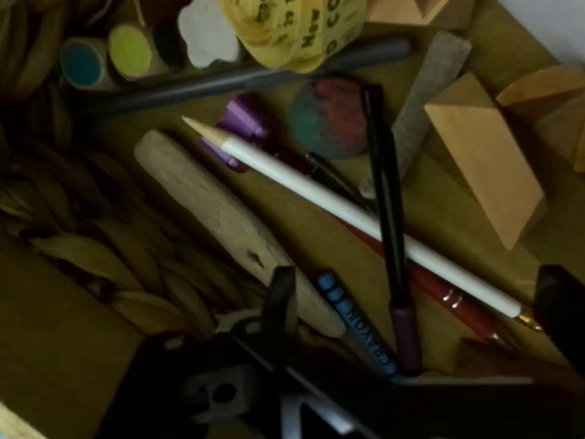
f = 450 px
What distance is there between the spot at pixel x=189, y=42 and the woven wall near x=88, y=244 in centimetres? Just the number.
8.4

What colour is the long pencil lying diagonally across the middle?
The pencil is white.

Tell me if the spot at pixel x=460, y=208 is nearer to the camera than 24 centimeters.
Yes

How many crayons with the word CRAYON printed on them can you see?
There is one.

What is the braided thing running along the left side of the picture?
The woven side of a basket

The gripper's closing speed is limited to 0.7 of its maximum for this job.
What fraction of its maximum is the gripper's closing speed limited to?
0.7 of its maximum

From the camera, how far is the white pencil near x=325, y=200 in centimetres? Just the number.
18.7

